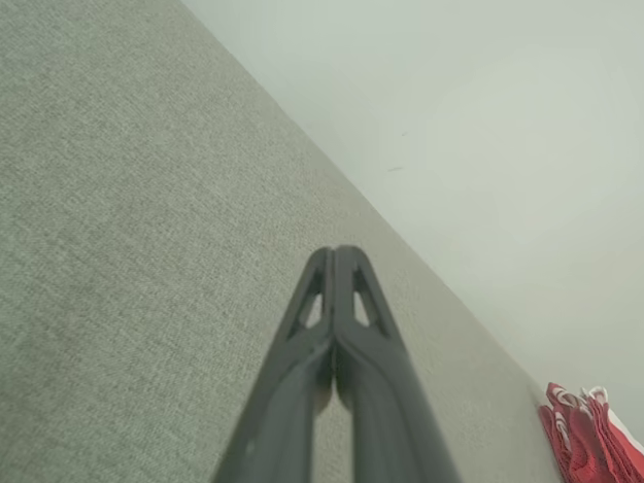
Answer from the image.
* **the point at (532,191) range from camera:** 65.6 centimetres
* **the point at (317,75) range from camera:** 57.8 centimetres
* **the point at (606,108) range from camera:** 59.1 centimetres
